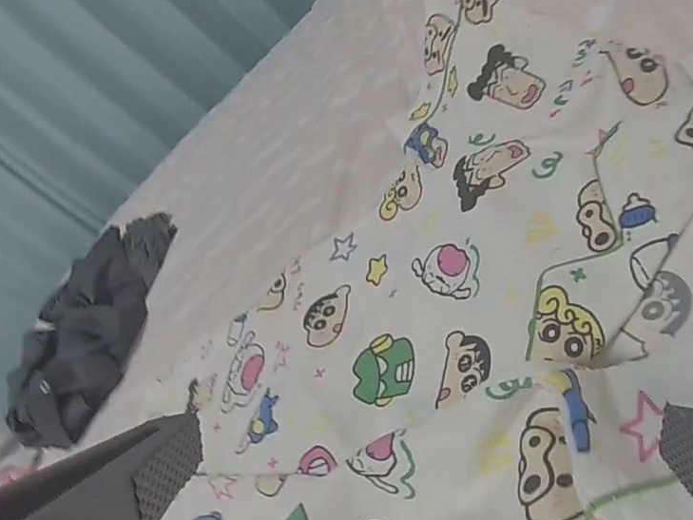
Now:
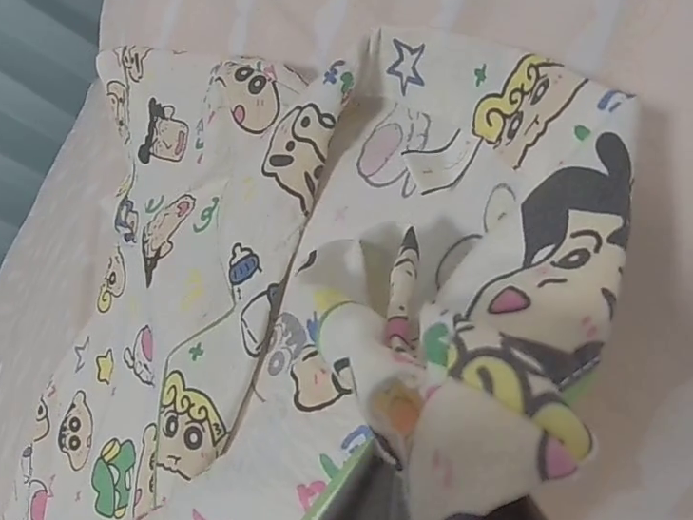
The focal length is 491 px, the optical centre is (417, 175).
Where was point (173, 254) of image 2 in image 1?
[505, 189]
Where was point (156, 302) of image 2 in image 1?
[479, 227]
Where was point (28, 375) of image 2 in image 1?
[228, 250]
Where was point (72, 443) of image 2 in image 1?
[318, 324]
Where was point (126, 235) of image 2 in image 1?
[428, 157]
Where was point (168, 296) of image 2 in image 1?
[501, 224]
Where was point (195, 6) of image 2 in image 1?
out of view
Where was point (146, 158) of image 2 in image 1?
[478, 95]
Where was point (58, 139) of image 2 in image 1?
[267, 39]
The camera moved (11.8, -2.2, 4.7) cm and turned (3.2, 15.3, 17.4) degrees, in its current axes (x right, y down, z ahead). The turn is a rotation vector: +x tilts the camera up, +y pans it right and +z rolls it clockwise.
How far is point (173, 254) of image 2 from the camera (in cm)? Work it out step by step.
Same point in image 1: (505, 189)
Lens distortion: too large to triangulate
Depth by eye: about 25.7 cm
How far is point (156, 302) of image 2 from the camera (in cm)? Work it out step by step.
Same point in image 1: (479, 227)
Lens distortion: too large to triangulate
Depth by eye: about 25.2 cm
